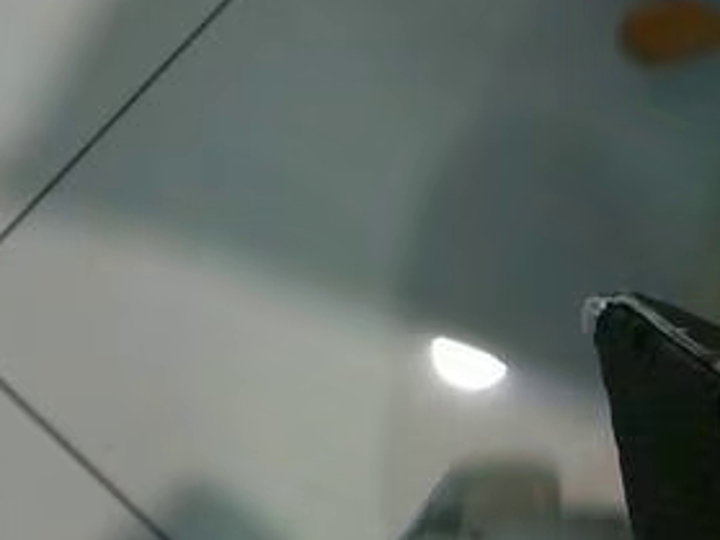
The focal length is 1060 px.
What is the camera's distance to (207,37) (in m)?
0.709

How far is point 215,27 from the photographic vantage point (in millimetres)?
712

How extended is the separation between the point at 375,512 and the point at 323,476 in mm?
37

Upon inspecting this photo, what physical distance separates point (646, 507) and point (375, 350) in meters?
0.564

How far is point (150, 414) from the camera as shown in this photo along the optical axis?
0.642 metres

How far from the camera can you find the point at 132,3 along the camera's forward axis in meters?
0.707

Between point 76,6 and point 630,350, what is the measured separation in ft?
2.161

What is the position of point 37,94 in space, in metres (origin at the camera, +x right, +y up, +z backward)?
(-0.217, 0.118, -0.685)

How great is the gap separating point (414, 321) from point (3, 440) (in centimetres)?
26.7

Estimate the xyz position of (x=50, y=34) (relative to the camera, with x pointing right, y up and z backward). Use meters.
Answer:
(-0.212, 0.161, -0.696)

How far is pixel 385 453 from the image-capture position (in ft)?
2.141

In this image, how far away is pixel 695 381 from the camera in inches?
3.85

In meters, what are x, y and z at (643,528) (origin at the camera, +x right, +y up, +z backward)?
(0.027, -0.025, -0.107)

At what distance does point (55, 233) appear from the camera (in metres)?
0.664

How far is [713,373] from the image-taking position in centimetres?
9.5

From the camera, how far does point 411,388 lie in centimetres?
66.7

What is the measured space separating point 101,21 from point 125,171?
110 mm
